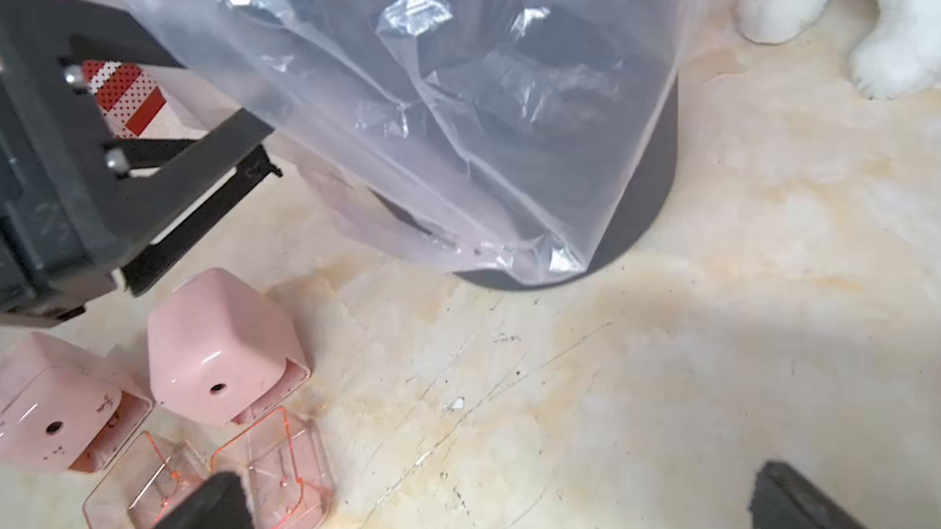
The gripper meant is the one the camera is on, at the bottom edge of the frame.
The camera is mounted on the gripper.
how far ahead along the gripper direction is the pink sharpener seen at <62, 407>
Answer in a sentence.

Along the gripper's pointing direction, the pink sharpener seen at <62, 407> lies ahead of the fingertips by 6.7 in.

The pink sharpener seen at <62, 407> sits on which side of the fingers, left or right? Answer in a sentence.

In this image, the pink sharpener seen at <62, 407> sits on the gripper's left.

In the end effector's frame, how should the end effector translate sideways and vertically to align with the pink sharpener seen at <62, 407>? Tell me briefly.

Shift 10.5 in to the left and 6.0 in down.

